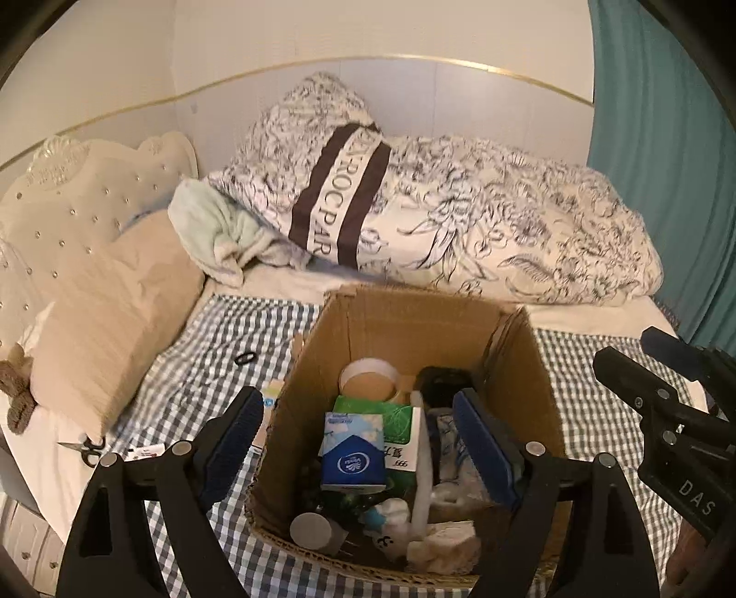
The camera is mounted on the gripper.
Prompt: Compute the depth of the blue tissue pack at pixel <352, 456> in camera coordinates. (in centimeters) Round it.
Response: Roughly 21 centimetres.

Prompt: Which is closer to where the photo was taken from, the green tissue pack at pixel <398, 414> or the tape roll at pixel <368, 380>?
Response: The green tissue pack.

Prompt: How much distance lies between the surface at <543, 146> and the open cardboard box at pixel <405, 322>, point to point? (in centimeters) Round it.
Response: Roughly 115 centimetres.

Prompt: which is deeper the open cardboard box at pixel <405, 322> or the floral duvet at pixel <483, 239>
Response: The floral duvet.

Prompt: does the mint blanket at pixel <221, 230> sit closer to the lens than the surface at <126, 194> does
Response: Yes.

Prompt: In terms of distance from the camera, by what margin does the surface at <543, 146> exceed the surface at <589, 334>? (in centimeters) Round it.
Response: Roughly 41 centimetres.

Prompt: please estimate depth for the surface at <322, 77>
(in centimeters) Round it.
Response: Roughly 69 centimetres.

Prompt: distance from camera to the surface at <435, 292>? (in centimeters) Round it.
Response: Roughly 30 centimetres.

